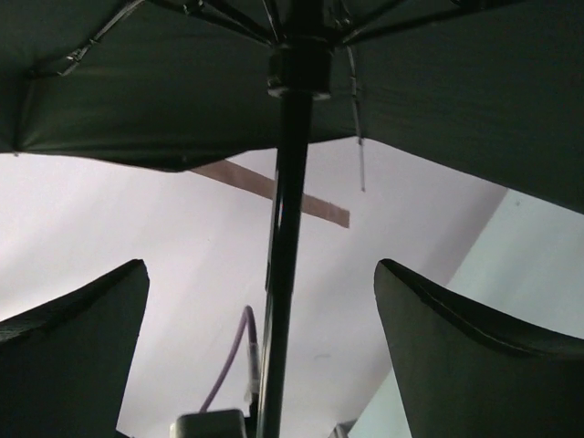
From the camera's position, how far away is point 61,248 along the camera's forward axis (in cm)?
74.9

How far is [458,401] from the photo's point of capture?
0.089 meters

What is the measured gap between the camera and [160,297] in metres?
0.795

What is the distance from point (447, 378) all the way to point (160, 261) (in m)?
0.756

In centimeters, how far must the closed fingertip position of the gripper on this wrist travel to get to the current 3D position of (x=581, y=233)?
58.7

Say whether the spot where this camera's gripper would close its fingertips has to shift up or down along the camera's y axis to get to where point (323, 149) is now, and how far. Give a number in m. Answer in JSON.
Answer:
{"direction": "up", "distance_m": 0.155}

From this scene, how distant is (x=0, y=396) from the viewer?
6.1 centimetres

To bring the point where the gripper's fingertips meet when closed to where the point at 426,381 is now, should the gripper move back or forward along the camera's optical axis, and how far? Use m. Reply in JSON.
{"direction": "back", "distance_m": 0.044}

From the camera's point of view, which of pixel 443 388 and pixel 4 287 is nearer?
pixel 443 388

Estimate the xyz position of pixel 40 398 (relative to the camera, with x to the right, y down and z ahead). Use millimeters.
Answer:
(-49, 35, 73)

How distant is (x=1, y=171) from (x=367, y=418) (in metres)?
0.866

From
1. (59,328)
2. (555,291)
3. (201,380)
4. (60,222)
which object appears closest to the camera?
(59,328)

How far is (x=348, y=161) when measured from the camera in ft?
2.589

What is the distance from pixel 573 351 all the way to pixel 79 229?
824 mm

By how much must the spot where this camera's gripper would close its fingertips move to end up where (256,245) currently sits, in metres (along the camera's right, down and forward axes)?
(-0.060, 0.037, 0.649)

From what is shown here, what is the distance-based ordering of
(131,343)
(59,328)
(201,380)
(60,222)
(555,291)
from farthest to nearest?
(201,380)
(60,222)
(555,291)
(131,343)
(59,328)

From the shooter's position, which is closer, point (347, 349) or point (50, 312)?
point (50, 312)

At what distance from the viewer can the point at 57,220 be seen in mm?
738

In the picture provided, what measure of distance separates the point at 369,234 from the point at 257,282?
0.248 meters

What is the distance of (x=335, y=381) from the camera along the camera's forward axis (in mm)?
862

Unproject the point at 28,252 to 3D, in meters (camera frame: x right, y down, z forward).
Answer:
(-0.527, 0.067, 0.742)

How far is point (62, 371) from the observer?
0.266 ft

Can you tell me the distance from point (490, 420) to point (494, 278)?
26.46 inches

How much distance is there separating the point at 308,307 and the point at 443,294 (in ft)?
2.433

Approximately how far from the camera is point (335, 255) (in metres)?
0.817

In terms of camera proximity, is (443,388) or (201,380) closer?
(443,388)

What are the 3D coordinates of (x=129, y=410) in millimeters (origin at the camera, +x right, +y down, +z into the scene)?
(-358, 421, 830)
